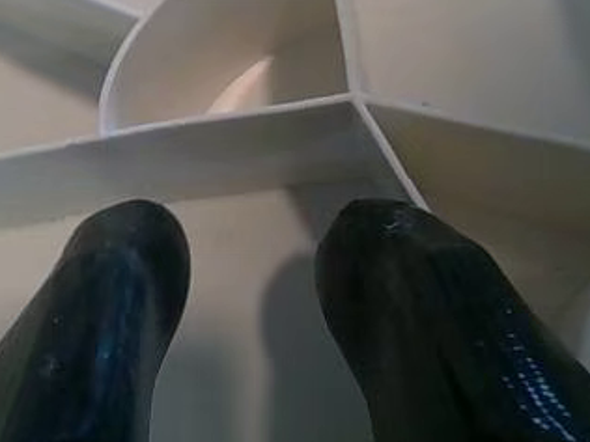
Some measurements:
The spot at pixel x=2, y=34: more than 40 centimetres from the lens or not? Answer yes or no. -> No
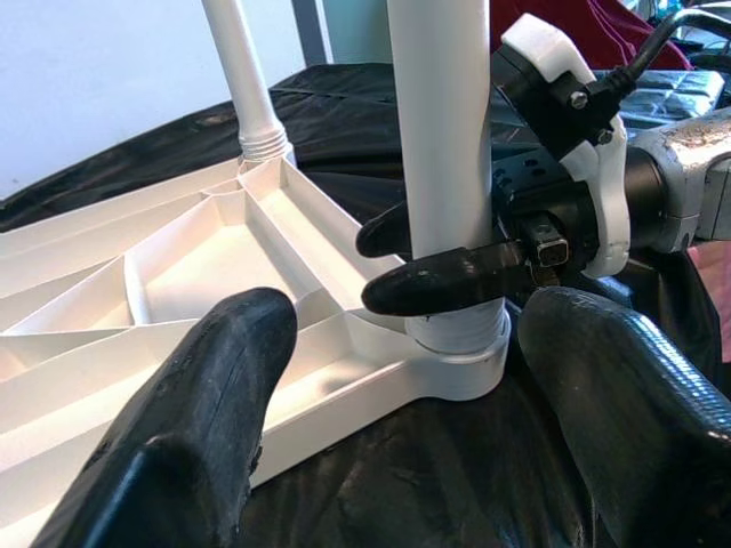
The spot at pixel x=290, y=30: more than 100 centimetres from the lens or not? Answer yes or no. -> No
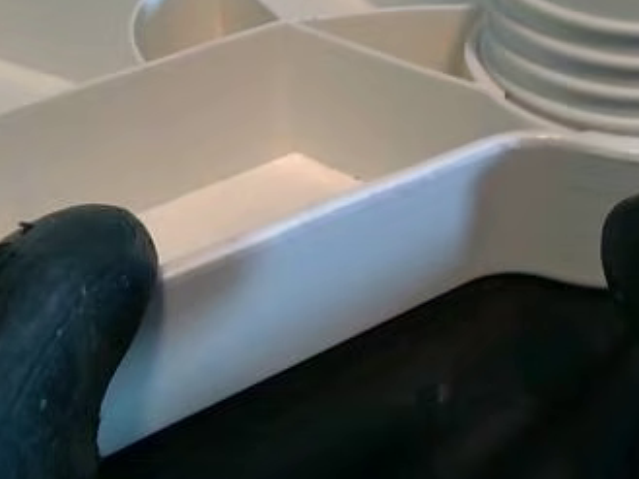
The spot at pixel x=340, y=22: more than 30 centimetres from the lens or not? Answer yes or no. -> No
